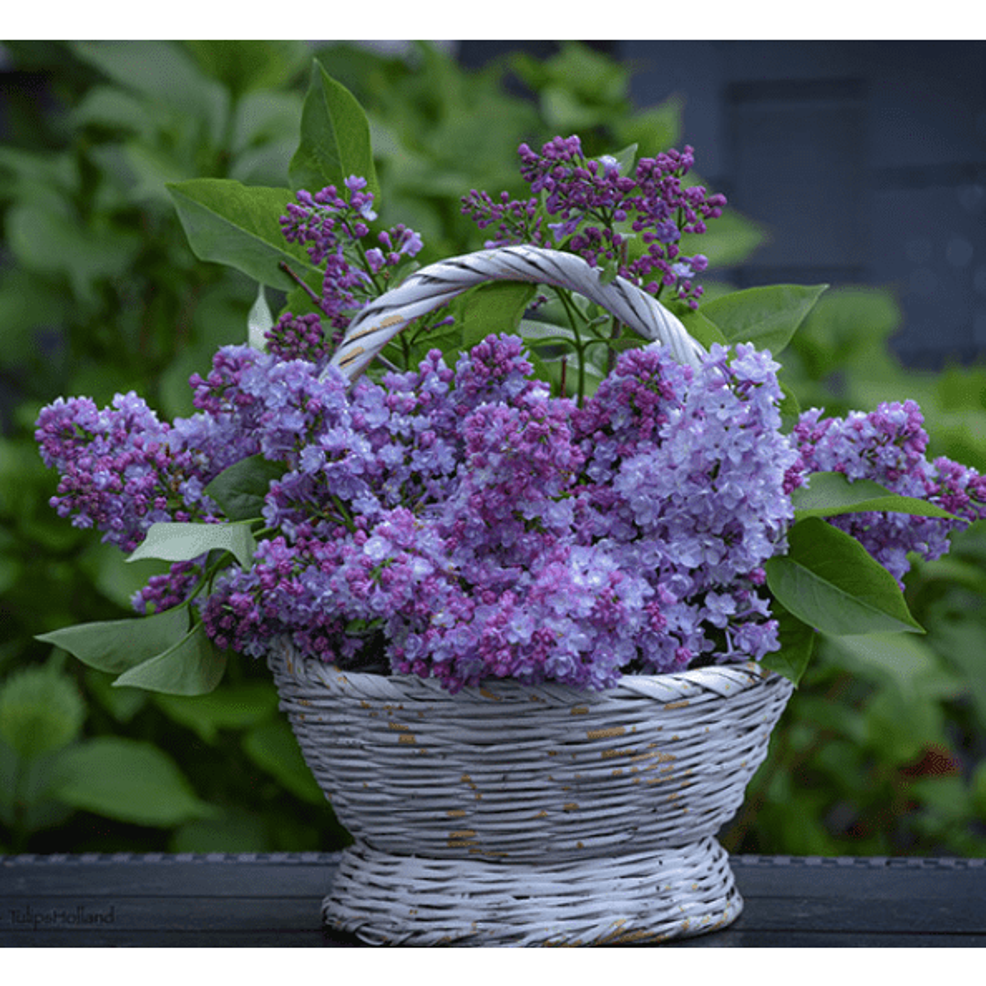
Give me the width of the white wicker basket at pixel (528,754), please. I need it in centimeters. Looks like 26.3 centimeters.
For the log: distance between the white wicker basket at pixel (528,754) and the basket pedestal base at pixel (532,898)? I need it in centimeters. About 9.1 centimeters apart.
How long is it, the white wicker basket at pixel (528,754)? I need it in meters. It comes to about 0.393 meters.
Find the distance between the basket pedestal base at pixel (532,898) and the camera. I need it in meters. The depth is 1.070 meters.
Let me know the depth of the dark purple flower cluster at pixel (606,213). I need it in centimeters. The depth is 110.7 centimeters.
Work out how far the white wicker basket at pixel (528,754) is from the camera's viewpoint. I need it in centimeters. Its depth is about 103.9 centimeters.
